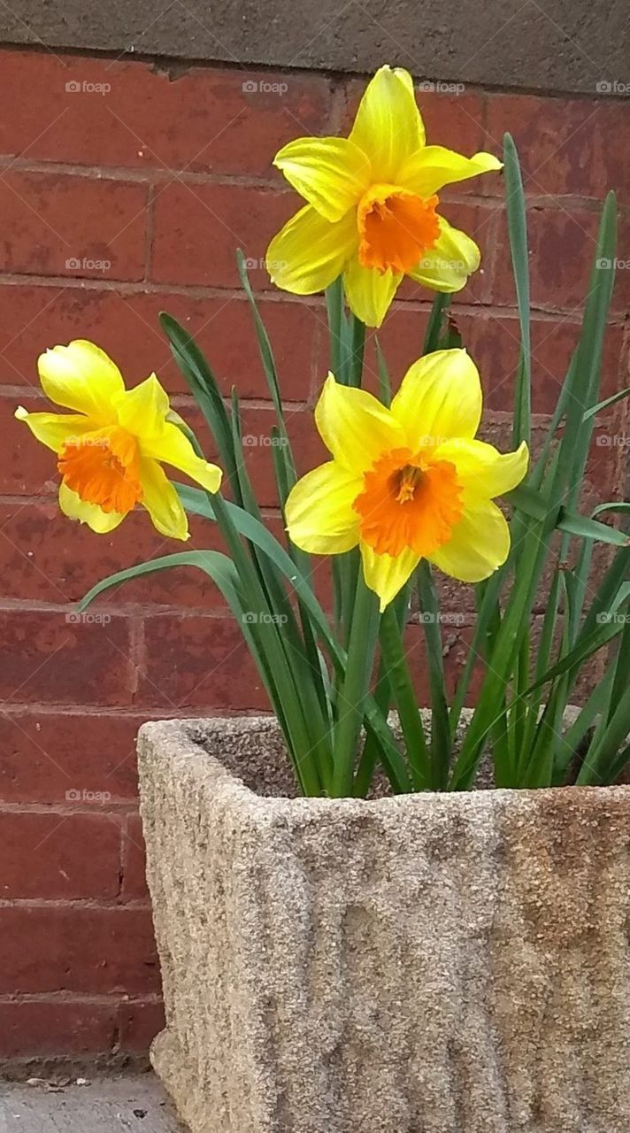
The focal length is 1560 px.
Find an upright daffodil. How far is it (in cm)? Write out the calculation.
Position in the image: (407, 480)
Edge pixels: (364, 574), (475, 366)
Size in pixels = sqrt((475 - 364)^2 + (574 - 366)^2) = 236 px
Physical size ≈ 8.2 cm
Distance from the camera = focal length * physical size / size in pixels = 1560 * 8.2 / 236 = 54.2 cm
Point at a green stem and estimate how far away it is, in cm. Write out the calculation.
Position in the image: (355, 686)
Edge pixels: (339, 797), (362, 573)
Size in pixels = sqrt((362 - 339)^2 + (797 - 573)^2) = 225 px
Physical size ≈ 9.1 cm
Distance from the camera = focal length * physical size / size in pixels = 1560 * 9.1 / 225 = 63.1 cm
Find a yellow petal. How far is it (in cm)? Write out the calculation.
Position in the image: (388, 124)
Edge pixels: (384, 181), (390, 67)
Size in pixels = sqrt((390 - 384)^2 + (181 - 67)^2) = 114 px
Physical size ≈ 3.9 cm
Distance from the camera = focal length * physical size / size in pixels = 1560 * 3.9 / 114 = 53.4 cm
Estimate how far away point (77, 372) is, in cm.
55.5
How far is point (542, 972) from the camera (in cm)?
61.8
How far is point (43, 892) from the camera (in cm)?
93.1
